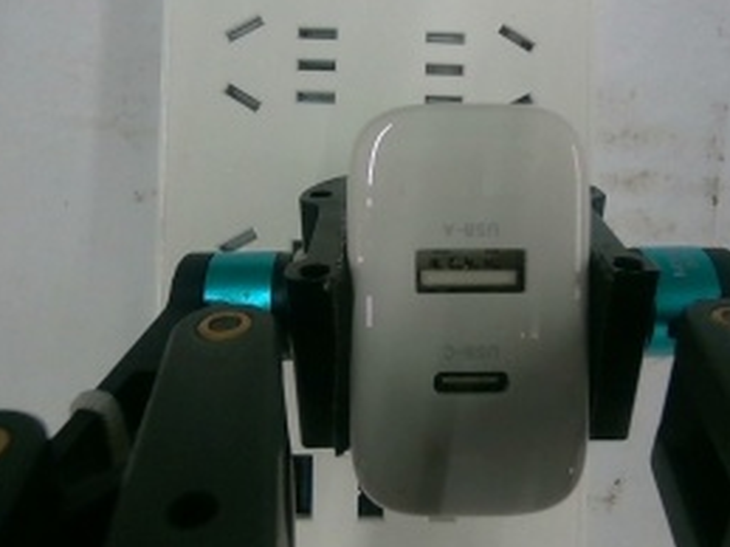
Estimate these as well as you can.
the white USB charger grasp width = 3.4 cm
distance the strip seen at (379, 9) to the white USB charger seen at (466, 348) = 7.1 cm
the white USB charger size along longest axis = 6.1 cm
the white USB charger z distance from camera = 9.1 cm
